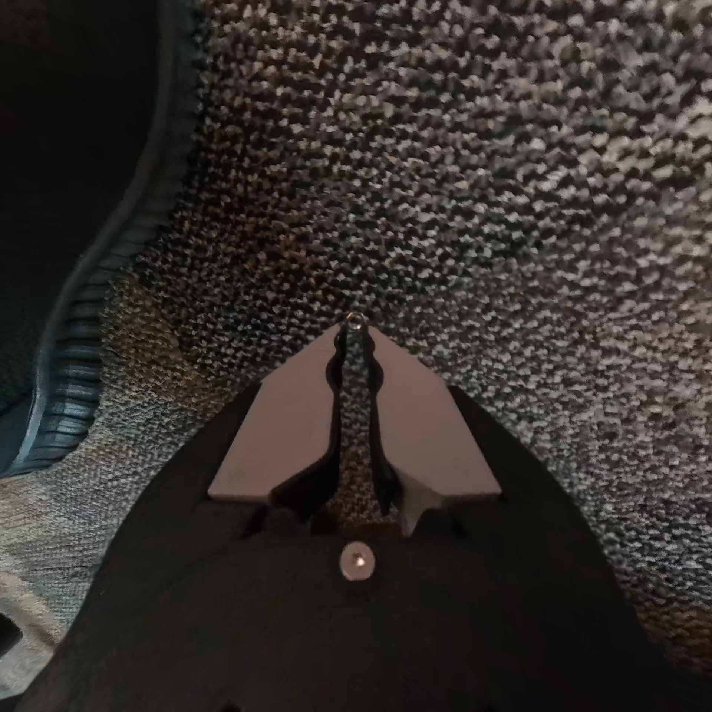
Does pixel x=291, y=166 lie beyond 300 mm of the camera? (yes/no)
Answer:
no
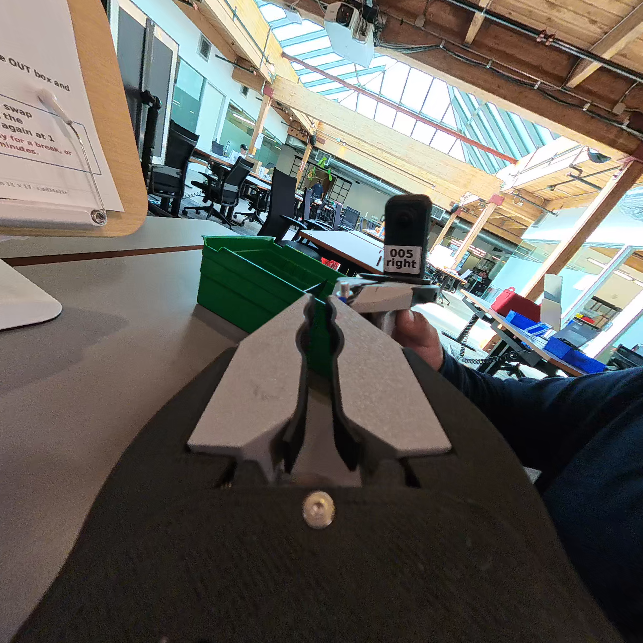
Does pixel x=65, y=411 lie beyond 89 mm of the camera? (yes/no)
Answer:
yes
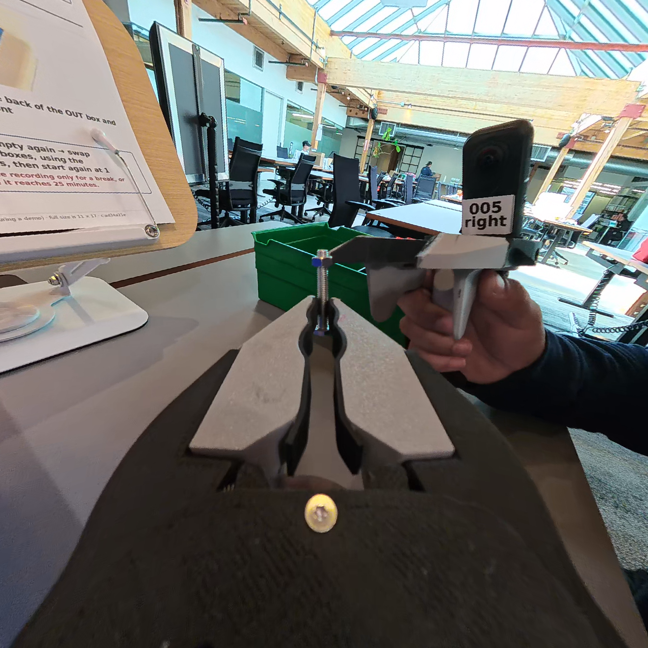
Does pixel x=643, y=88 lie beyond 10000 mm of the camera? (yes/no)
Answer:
no
